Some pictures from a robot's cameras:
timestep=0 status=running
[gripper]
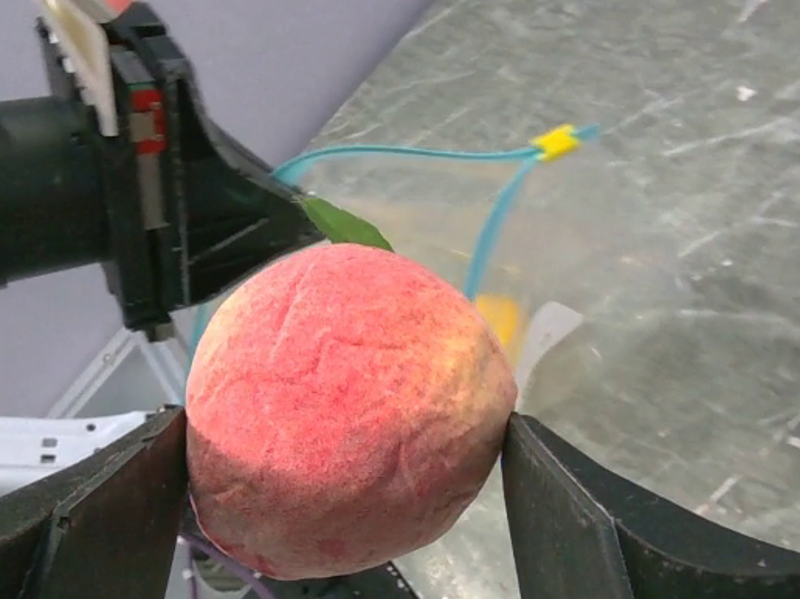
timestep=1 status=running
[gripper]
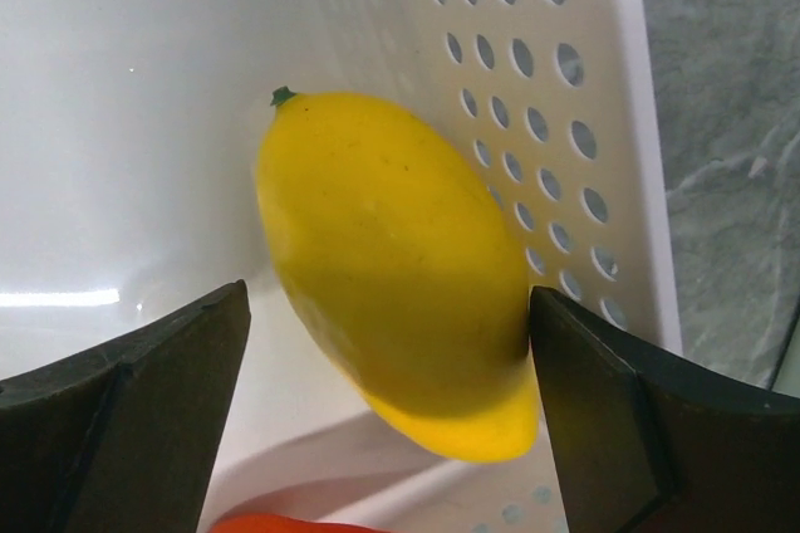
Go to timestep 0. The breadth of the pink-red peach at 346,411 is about 6.3 centimetres.
